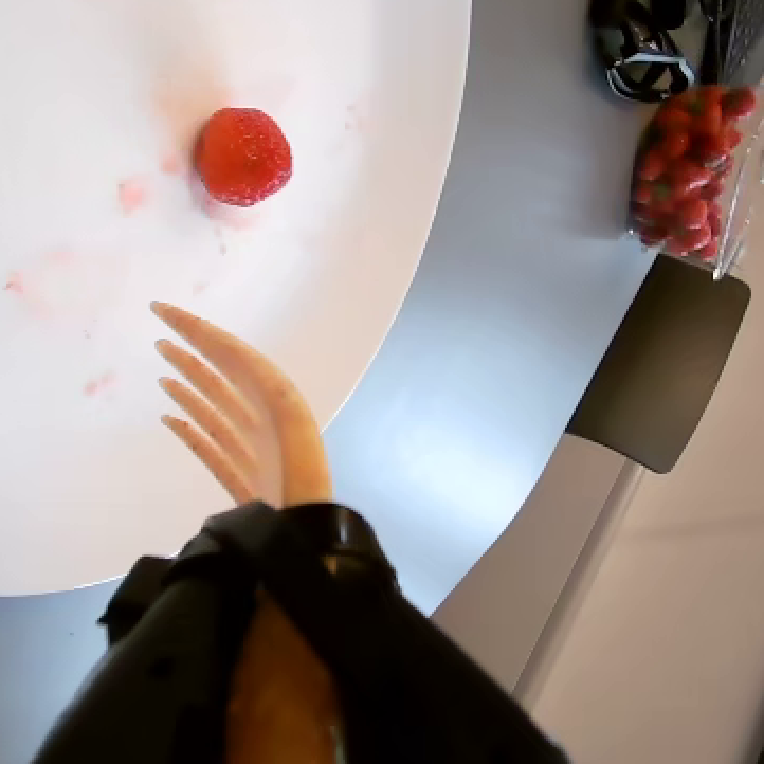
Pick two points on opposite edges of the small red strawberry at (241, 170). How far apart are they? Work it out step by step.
Physical size ≈ 2.7 cm
Edge pixels: (241, 108), (241, 206)
Size in the image = 206 - 108 = 98 px
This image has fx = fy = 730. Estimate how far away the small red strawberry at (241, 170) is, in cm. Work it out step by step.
Depth = focal length · physical size / size in the image = 730 · 2.7 / 98 = 20.1 cm
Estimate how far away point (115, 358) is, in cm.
20.8
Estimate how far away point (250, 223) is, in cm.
24.0
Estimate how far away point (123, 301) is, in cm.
20.5
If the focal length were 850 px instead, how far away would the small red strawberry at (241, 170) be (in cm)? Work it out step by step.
Depth = focal length · physical size / size in the image = 850 · 2.7 / 98 = 23.4 cm
